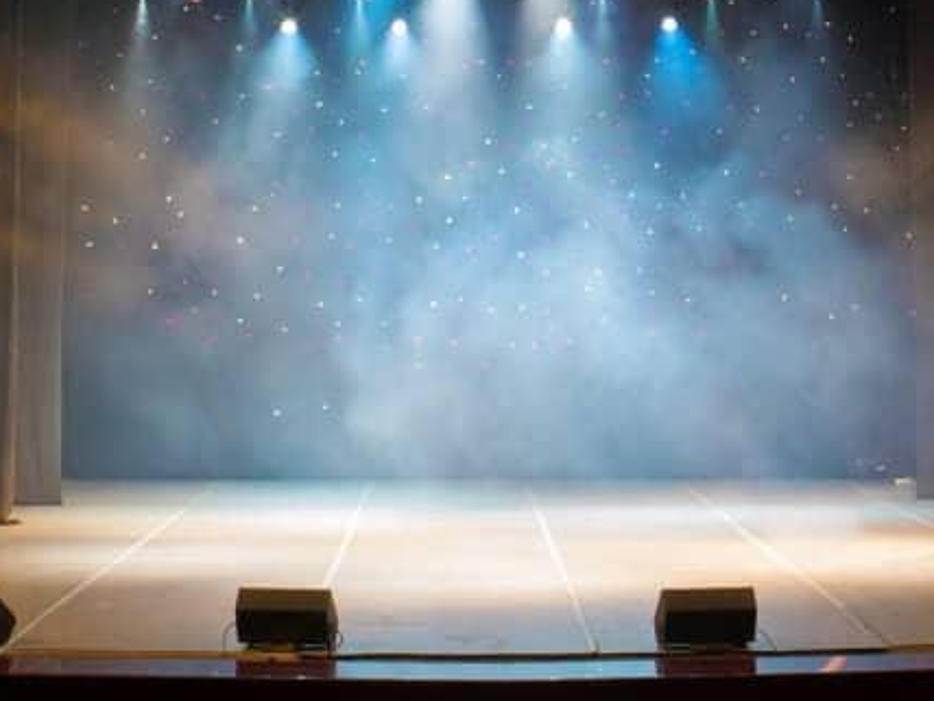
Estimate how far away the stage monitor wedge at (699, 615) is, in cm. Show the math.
Opposite edges: (654, 619), (757, 617)
Real span ~ 35.7 cm
Span in the image = sqrt((757 - 654)**2 + (619 - 617)**2) = 103 px
Focal length ~ 2080 px
Depth = focal length * real span / span in the image = 2080 * 35.7 / 103 = 720.9 cm
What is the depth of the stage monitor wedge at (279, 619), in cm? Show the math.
Opposite edges: (233, 619), (338, 621)
Real span ~ 36.7 cm
Span in the image = sqrt((338 - 233)**2 + (621 - 619)**2) = 105 px
Depth = focal length * real span / span in the image = 2080 * 36.7 / 105 = 727.0 cm
